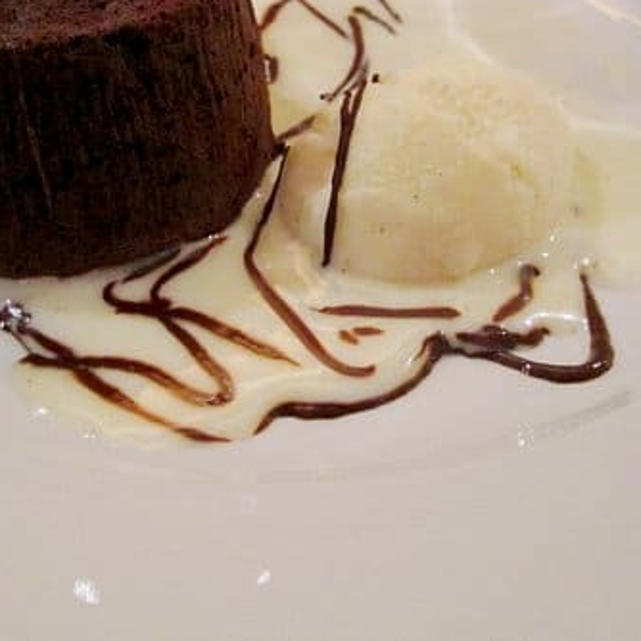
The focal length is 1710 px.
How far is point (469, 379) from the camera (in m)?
0.269
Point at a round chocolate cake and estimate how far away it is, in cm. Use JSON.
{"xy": [47, 77], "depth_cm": 27.1}
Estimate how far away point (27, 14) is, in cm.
27.3
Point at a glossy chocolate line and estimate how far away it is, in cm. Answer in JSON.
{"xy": [488, 352], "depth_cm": 27.3}
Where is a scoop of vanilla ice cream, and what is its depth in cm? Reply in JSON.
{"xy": [436, 173], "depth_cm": 28.6}
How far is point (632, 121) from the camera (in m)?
0.322
